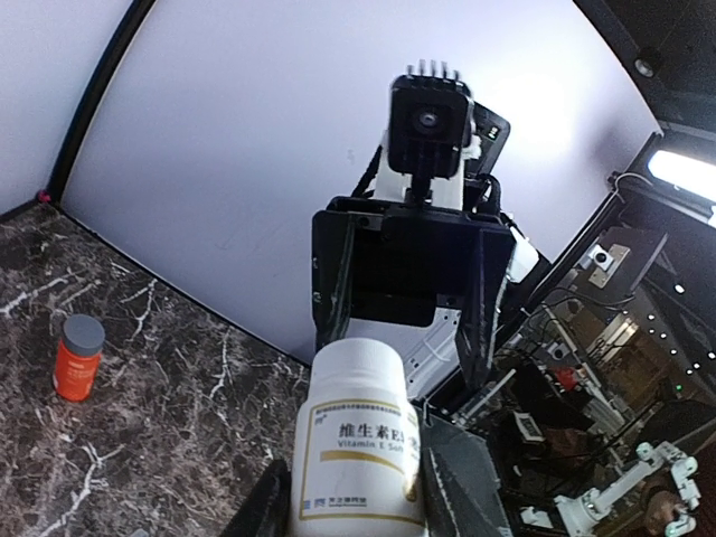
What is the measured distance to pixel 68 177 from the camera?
2.158 ft

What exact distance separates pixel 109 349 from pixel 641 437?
9.984 feet

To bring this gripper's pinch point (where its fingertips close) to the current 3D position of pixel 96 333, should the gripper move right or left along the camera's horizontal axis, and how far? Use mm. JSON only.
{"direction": "left", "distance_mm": 287}

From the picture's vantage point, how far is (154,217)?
0.71 meters

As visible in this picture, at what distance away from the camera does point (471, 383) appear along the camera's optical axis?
0.15 metres

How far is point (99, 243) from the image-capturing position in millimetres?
634

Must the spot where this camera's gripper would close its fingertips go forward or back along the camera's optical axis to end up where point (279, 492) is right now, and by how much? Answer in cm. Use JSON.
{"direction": "back", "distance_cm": 1.7}

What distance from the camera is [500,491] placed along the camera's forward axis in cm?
80.7

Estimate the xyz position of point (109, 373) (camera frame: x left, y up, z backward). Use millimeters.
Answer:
(335, -143, -452)

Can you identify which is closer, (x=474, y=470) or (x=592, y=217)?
(x=592, y=217)

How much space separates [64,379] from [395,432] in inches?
17.77

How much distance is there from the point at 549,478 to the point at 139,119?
378.6 cm

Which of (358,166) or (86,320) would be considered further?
(358,166)

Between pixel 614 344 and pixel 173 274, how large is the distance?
5707 millimetres

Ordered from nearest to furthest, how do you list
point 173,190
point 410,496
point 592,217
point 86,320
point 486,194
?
point 410,496 → point 486,194 → point 86,320 → point 173,190 → point 592,217

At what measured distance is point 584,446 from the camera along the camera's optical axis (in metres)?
3.05

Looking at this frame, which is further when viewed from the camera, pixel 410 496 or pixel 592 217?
pixel 592 217

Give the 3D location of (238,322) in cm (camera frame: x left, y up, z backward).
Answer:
(24.3, -11.5, -81.8)

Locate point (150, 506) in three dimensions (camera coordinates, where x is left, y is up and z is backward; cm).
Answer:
(23.0, -27.3, -34.5)

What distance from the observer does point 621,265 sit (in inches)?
27.35

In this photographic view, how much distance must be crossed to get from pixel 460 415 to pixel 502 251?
0.93 metres

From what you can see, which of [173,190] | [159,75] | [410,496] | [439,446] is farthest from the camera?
[439,446]

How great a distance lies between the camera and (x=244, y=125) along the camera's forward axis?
2.128 feet

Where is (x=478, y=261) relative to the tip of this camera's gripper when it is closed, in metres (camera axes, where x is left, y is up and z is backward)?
(-0.057, 0.058, -0.077)

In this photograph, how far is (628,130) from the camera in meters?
0.66

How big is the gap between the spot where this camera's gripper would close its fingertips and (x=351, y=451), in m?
0.02

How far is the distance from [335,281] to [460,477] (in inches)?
31.94
